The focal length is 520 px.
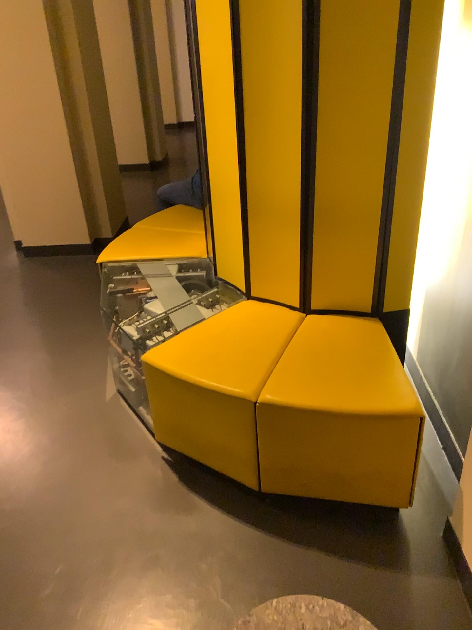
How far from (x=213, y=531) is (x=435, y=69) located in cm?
186

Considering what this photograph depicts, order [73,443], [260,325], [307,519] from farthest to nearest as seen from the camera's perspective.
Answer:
[73,443] > [260,325] > [307,519]

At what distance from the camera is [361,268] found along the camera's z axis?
204cm

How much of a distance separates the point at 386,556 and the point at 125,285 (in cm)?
168

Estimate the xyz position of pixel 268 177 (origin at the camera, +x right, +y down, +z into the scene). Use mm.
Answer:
(125, -497, 1983)

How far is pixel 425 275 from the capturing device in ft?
7.48

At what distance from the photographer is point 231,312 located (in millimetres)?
2154

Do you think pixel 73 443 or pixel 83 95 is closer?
pixel 73 443

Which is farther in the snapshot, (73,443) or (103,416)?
(103,416)

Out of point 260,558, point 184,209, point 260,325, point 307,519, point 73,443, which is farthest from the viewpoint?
point 184,209

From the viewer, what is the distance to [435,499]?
6.21 feet

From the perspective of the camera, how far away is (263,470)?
1823 mm

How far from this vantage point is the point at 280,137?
6.20 ft

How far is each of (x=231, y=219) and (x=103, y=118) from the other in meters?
2.17

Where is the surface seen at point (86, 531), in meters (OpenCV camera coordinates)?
(-0.53, 0.79, 1.85)

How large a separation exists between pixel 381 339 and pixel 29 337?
209cm

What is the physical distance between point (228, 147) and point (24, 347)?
5.55 ft

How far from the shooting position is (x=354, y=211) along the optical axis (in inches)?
75.9

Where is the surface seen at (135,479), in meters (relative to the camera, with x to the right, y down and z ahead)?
(-0.39, 0.67, 2.05)

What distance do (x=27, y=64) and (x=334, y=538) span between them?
344 centimetres

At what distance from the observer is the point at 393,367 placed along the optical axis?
177 cm

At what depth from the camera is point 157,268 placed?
2689mm

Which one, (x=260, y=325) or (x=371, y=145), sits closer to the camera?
(x=371, y=145)
